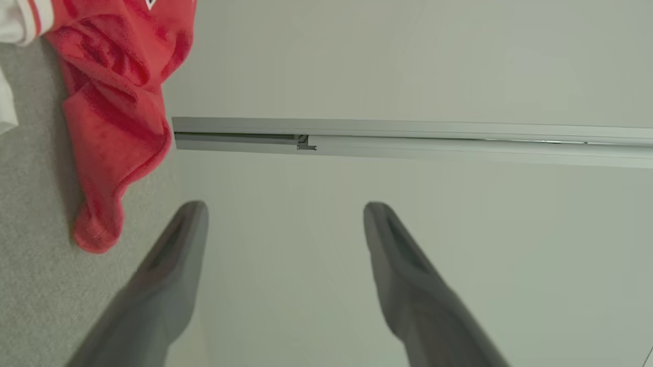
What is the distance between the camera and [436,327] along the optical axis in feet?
0.236

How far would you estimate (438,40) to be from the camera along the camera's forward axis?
663mm

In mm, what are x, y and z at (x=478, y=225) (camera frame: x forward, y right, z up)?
(823, 295, -82)

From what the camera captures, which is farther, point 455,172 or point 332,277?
point 332,277

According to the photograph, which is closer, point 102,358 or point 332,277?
point 102,358

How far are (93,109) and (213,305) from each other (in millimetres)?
792

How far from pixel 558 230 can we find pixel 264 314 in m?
0.635

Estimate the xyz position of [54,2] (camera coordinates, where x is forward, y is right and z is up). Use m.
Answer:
(0.167, -0.117, 0.078)

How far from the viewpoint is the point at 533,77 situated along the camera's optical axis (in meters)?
0.693

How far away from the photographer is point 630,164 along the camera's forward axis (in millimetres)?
768

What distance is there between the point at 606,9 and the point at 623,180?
1.045 ft

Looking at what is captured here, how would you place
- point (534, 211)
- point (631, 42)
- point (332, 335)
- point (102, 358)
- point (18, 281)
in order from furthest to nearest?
point (332, 335) > point (534, 211) > point (631, 42) > point (18, 281) > point (102, 358)

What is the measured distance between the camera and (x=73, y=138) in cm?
19.5

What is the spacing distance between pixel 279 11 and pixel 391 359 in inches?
32.03

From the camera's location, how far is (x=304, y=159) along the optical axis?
75.4cm

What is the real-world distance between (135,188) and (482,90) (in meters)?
0.591

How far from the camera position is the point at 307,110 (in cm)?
71.2

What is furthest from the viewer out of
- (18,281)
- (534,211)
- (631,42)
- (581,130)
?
(534,211)

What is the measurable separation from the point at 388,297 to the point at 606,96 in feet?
2.579

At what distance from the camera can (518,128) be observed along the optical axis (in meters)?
0.735

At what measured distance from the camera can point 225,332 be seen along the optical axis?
95.6 cm

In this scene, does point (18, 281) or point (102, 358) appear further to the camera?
point (18, 281)

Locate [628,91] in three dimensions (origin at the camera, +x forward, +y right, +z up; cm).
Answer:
(70.5, 50.0, 15.4)
